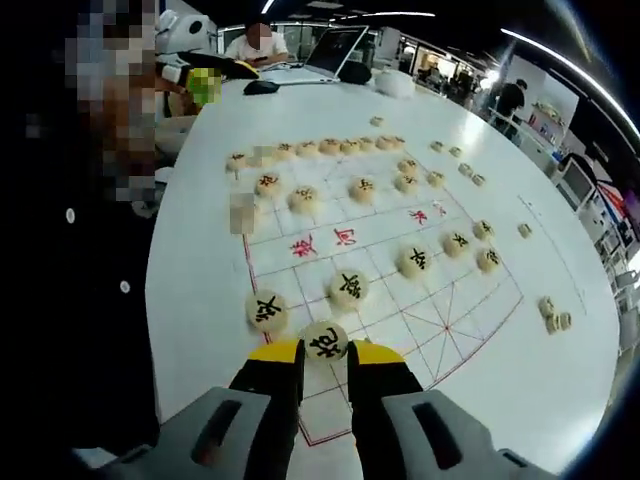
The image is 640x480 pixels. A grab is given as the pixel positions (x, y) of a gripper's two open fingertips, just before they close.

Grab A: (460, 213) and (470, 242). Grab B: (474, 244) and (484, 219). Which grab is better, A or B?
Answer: B

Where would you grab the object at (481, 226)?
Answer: [[475, 218], [485, 246]]

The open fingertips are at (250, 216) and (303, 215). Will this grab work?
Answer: No

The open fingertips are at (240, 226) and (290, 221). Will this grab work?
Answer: No

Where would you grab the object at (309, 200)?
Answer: [[279, 201], [329, 202]]

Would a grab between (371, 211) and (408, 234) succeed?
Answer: No

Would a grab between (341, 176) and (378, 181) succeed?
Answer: No

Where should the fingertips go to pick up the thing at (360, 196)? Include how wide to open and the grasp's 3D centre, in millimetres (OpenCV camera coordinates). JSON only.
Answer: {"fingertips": [[341, 190], [381, 194]], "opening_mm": 42, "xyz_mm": [38, -50, 209]}

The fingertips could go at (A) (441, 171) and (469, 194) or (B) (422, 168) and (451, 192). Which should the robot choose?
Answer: B

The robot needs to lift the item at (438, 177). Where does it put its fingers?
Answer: [[421, 172], [450, 189]]

